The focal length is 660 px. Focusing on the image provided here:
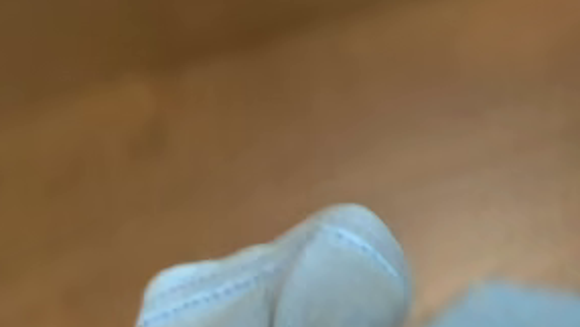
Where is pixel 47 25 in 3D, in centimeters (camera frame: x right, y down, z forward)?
(-17.3, -9.8, 49.0)

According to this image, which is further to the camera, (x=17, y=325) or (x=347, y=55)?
(x=347, y=55)

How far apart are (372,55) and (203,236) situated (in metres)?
0.212

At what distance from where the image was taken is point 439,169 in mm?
530

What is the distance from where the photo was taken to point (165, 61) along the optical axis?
58.2 centimetres

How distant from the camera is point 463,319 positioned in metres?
0.479

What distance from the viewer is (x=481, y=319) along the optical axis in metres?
0.475

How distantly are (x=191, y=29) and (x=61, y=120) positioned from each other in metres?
0.147

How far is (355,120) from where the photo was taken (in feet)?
1.824

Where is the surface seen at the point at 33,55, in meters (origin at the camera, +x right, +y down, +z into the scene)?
(-0.194, -0.081, 0.521)

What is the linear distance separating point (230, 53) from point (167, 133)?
0.295 ft

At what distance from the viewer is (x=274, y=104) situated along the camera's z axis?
572 millimetres

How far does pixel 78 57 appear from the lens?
0.541 m

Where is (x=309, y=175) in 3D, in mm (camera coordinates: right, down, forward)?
(17, 10, 543)

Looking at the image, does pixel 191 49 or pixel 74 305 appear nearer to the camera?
pixel 74 305

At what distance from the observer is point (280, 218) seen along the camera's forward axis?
53.3cm

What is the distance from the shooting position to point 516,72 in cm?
55.3

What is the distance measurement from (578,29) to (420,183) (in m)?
0.200

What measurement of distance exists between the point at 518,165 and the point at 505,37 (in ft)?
0.394

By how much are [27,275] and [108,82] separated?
17.4cm

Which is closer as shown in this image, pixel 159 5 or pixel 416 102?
pixel 159 5
